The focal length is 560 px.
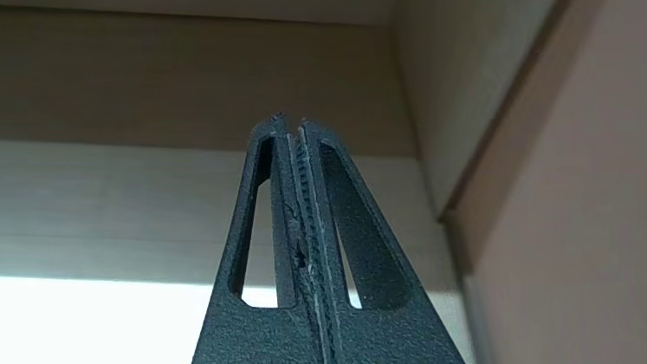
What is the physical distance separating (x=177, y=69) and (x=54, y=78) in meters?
0.237

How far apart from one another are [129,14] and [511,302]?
0.919 meters

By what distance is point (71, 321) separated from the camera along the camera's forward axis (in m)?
0.747

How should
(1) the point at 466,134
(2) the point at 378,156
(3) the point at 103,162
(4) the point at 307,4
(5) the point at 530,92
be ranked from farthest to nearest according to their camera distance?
(4) the point at 307,4, (2) the point at 378,156, (3) the point at 103,162, (1) the point at 466,134, (5) the point at 530,92

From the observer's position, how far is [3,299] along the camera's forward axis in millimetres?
748

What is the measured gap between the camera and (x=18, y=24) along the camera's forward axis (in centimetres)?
107.5

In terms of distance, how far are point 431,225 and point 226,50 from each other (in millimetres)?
534

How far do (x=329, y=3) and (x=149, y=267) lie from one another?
0.687m

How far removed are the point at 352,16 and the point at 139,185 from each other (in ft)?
1.995

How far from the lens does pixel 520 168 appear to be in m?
0.723

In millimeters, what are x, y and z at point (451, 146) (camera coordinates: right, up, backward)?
(191, 56, -885)

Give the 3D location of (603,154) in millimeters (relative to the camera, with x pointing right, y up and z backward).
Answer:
(266, 27, -574)

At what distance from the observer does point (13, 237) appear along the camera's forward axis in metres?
0.803

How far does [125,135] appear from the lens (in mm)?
953

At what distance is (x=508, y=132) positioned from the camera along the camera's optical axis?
754 millimetres

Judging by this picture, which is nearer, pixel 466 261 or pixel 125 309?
pixel 125 309

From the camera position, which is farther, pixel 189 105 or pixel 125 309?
pixel 189 105

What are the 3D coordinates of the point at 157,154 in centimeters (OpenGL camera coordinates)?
(-29.0, 4.7, -94.1)

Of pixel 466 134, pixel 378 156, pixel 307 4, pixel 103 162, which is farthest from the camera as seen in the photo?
pixel 307 4

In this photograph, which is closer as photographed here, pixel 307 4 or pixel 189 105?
pixel 189 105

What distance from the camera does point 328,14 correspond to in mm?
1208

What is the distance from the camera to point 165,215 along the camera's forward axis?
0.873m

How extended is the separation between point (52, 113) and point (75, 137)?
7.6cm
